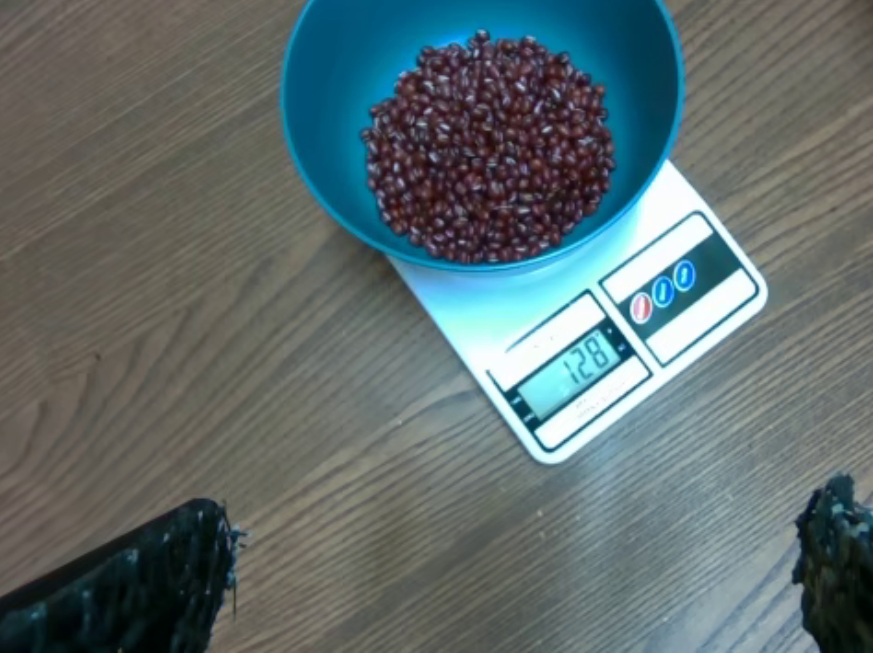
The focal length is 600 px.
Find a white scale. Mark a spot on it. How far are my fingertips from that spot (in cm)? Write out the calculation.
Where the fingertips would meet: pixel (515, 535), depth ≈ 9.5 cm
White scale: pixel (575, 332), depth ≈ 30.7 cm
Forward = object depth - fingertip depth = 30.7 - 9.5 = 21.2 cm
Right of the fingertips ≈ 2.9 cm
Down from the fingertips ≈ -2.9 cm
Total distance = √(forward² + right² + down²) = √(21.2² + 2.9² + (-2.9)²) = 21.6 cm
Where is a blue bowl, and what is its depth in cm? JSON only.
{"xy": [361, 35], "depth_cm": 28.4}
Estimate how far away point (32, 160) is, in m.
0.361
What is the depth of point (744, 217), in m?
0.337
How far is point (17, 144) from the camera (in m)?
0.364
